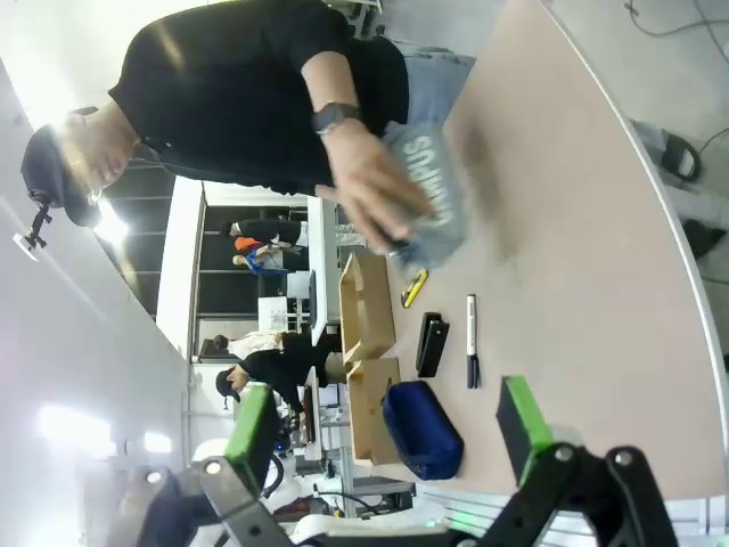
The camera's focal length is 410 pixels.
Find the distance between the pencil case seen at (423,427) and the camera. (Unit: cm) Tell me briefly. Along the camera's viewing axis, the pencil case seen at (423,427) is 67.0 centimeters out.
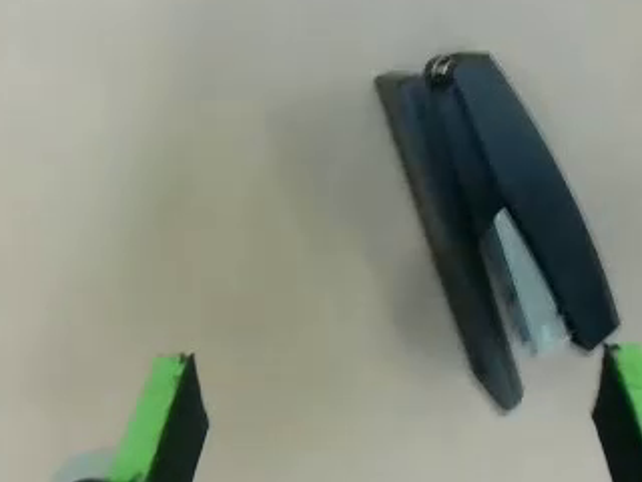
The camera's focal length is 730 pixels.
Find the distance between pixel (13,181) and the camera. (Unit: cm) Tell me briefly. Along the camera's viewing axis, pixel (13,181) is 23.1 centimeters out.
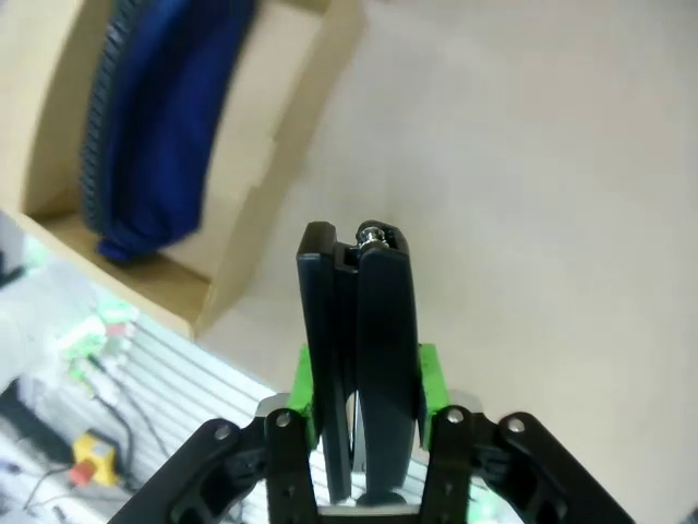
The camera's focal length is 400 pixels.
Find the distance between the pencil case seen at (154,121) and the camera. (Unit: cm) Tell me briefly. Along the camera's viewing axis, the pencil case seen at (154,121) is 22.4 centimeters out.
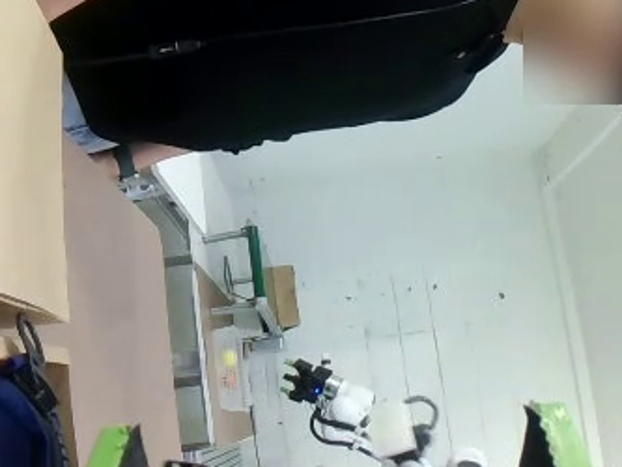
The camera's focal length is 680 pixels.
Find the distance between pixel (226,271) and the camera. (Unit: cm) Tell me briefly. Along the camera's viewing axis, pixel (226,271) is 258.3 centimeters out.
